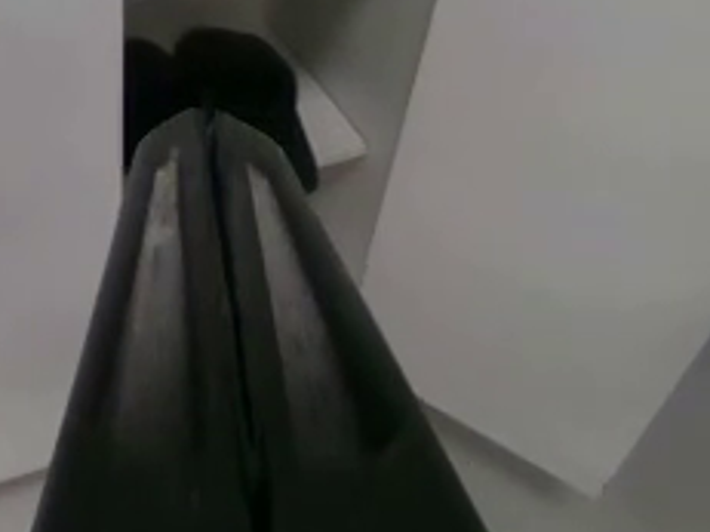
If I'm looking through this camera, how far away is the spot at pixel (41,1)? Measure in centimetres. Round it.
47 centimetres
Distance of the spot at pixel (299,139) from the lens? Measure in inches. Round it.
31 inches
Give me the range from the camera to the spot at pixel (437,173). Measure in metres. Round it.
0.74 metres
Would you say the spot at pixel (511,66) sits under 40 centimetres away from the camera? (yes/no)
No
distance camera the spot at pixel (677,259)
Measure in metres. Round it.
0.69 metres
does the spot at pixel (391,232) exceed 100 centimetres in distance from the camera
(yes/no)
No
